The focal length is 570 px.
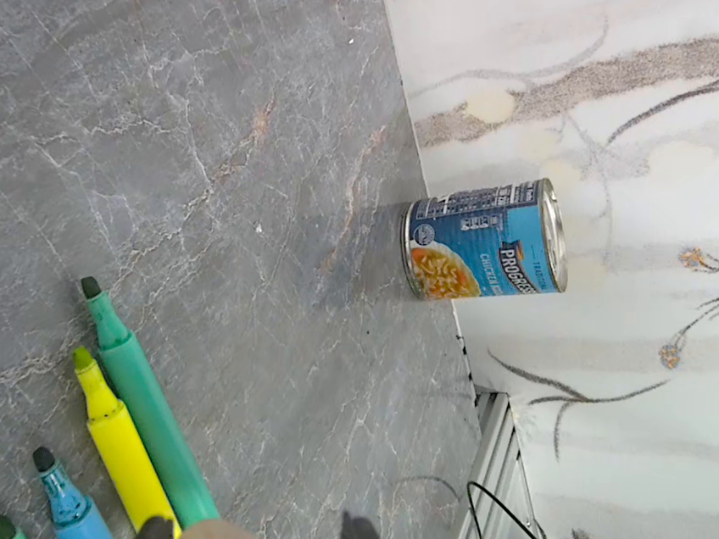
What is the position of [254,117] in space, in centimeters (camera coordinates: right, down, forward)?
(-6.1, -8.2, 31.5)

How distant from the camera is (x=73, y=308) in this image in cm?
20.0

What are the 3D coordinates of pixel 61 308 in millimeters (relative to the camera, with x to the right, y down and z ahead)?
(-110, 14, 196)

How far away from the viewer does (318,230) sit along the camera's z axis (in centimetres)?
36.9

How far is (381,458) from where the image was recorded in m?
0.422

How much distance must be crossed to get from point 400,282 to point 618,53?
0.287 meters

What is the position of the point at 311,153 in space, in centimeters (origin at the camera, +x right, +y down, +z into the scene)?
(-3.3, -7.2, 36.9)

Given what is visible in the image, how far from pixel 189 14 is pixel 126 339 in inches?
6.28

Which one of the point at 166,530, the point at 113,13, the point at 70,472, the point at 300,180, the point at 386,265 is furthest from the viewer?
the point at 386,265

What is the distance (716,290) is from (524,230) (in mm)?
263

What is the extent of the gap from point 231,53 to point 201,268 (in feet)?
0.380

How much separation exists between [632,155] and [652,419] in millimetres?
266

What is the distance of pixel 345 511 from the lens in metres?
0.370

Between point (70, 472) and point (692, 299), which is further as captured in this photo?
point (692, 299)

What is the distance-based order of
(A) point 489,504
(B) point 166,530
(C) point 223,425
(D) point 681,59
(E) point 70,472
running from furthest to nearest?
(A) point 489,504
(D) point 681,59
(C) point 223,425
(E) point 70,472
(B) point 166,530

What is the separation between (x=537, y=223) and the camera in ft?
1.451

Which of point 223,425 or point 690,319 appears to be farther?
point 690,319

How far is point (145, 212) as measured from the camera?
236 mm

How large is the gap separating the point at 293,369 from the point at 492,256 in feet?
0.646

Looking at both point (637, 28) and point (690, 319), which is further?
point (690, 319)

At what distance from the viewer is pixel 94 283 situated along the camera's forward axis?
20.0cm

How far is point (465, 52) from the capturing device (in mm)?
594

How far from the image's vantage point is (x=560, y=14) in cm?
55.4
